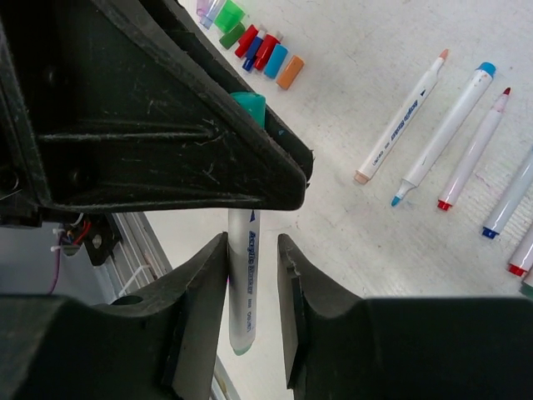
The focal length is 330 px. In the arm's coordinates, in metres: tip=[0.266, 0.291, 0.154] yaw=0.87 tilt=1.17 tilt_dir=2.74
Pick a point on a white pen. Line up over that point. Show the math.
White pen: at (455, 116)
Spot straight below the gripper: (355, 252)
Offset right in the image ≈ 0.080 m
Offset up in the image ≈ 0.090 m
Image right, in the arm's axes = (cos(yaw), sin(yaw)) = (cos(0.87), sin(0.87)) = (0.645, 0.764)
Image up, in the arm's axes = (-sin(yaw), cos(yaw)) = (-0.764, 0.645)
Move = offset right · image right + offset up · image up = 0.080 · (0.645, 0.764) + 0.090 · (-0.764, 0.645) = (-0.017, 0.119) m
New position = tip + move = (0.266, 0.291) + (-0.017, 0.119) = (0.249, 0.410) m
Distance to move = √((-0.017)² + 0.119²) = 0.120 m
Lined up to begin with (within 0.02 m)? 0.120 ≥ 0.02, so no
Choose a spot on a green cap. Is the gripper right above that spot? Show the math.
Green cap: at (230, 16)
Spot straight below the gripper: (355, 252)
Offset right in the image ≈ -0.123 m
Offset up in the image ≈ 0.261 m
Image right, in the arm's axes = (cos(yaw), sin(yaw)) = (cos(0.87), sin(0.87)) = (0.645, 0.764)
Image up, in the arm's axes = (-sin(yaw), cos(yaw)) = (-0.764, 0.645)
Move = offset right · image right + offset up · image up = -0.123 · (0.645, 0.764) + 0.261 · (-0.764, 0.645) = (-0.279, 0.074) m
New position = tip + move = (0.266, 0.291) + (-0.279, 0.074) = (-0.013, 0.365) m
Distance to move = √((-0.279)² + 0.074²) = 0.289 m
Lined up (within 0.02 m)? 0.289 ≥ 0.02, so no
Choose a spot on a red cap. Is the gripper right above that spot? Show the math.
Red cap: at (443, 204)
Spot straight below the gripper: (355, 252)
Offset right in the image ≈ 0.067 m
Offset up in the image ≈ 0.030 m
Image right, in the arm's axes = (cos(yaw), sin(yaw)) = (cos(0.87), sin(0.87)) = (0.645, 0.764)
Image up, in the arm's axes = (-sin(yaw), cos(yaw)) = (-0.764, 0.645)
Move = offset right · image right + offset up · image up = 0.067 · (0.645, 0.764) + 0.030 · (-0.764, 0.645) = (0.020, 0.071) m
New position = tip + move = (0.266, 0.291) + (0.020, 0.071) = (0.286, 0.362) m
Distance to move = √(0.020² + 0.071²) = 0.074 m
Lined up (within 0.02 m)? 0.074 ≥ 0.02, so no
